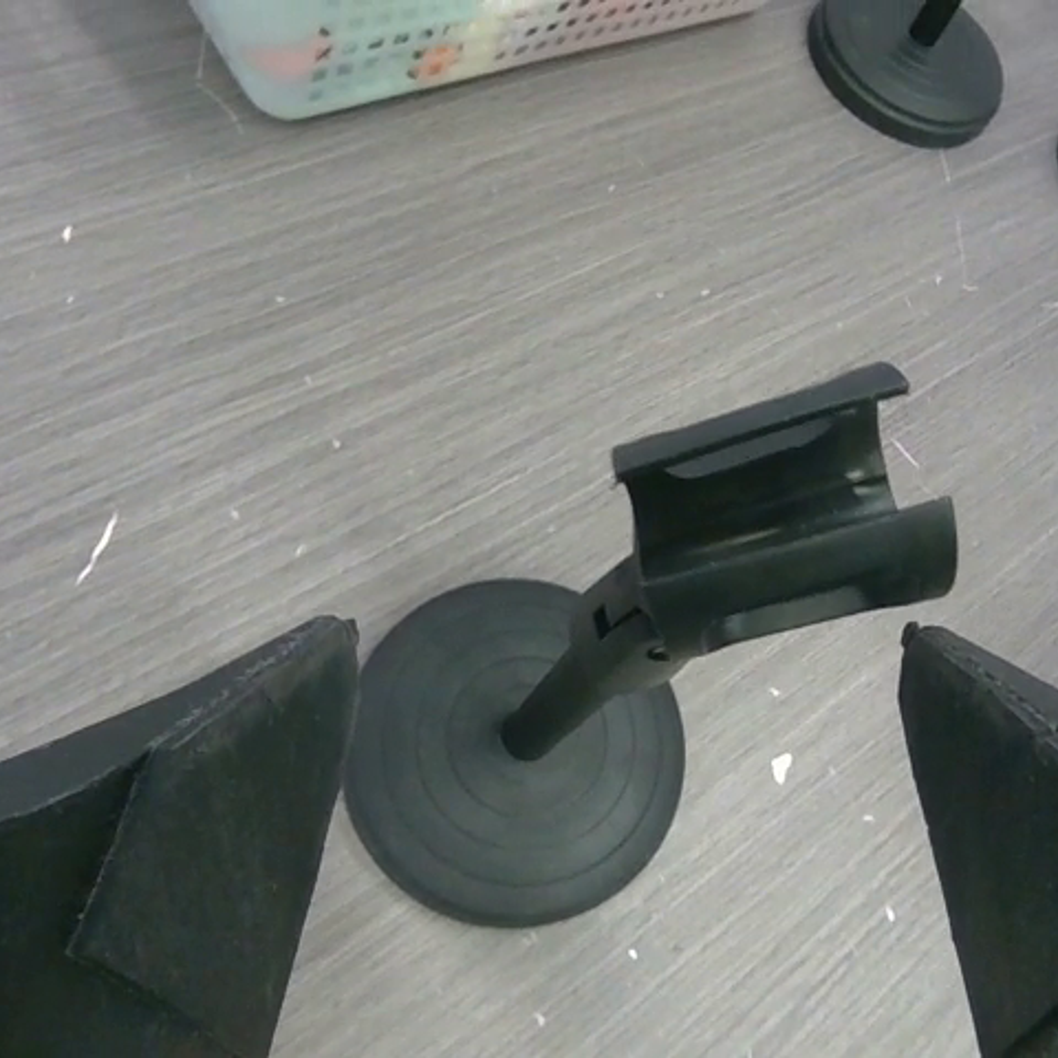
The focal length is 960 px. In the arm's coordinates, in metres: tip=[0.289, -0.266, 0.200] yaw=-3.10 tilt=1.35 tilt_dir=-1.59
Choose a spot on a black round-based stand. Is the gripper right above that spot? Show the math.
Black round-based stand: pixel (510, 838)
Where the gripper would land: (627, 648)
Error right in the picture ≈ 0.009 m, after correcting for the viewing angle (in raw pixels, the point is left of the landing spot)
Error up in the picture ≈ -0.003 m
Picture right, in the arm's axes = (cos(yaw), sin(yaw)) = (cos(-3.10), sin(-3.10)) = (-0.999, -0.042)
Picture up, in the arm's axes = (-sin(yaw), cos(yaw)) = (0.042, -0.999)
Move = error right × picture right + error up × picture up = 0.009 × (-0.999, -0.042) + (-0.003) × (0.042, -0.999) = (-0.009, 0.003) m
Target = tip + move = (0.289, -0.266) + (-0.009, 0.003) = (0.280, -0.263) m
Distance to move = √((-0.009)² + 0.003²) = 0.009 m
Lined up (within 0.02 m)? 0.009 < 0.02, so yes
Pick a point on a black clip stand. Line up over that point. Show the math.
Black clip stand: pixel (516, 737)
Where the gripper would land: (627, 648)
Error right in the picture ≈ 0.007 m, after correcting for the viewing angle (in raw pixels, the point is left of the landing spot)
Error up in the picture ≈ 0.024 m, after correcting for the viewing angle (in raw pixels, the point is below the landing spot)
Picture right, in the arm's axes = (cos(yaw), sin(yaw)) = (cos(-3.10), sin(-3.10)) = (-0.999, -0.042)
Picture up, in the arm's axes = (-sin(yaw), cos(yaw)) = (0.042, -0.999)
Move = error right × picture right + error up × picture up = 0.007 × (-0.999, -0.042) + 0.024 × (0.042, -0.999) = (-0.006, -0.024) m
Target = tip + move = (0.289, -0.266) + (-0.006, -0.024) = (0.283, -0.290) m
Distance to move = √((-0.006)² + (-0.024)²) = 0.025 m
Lined up before the move (within 0.02 m)? 0.025 ≥ 0.02, so no
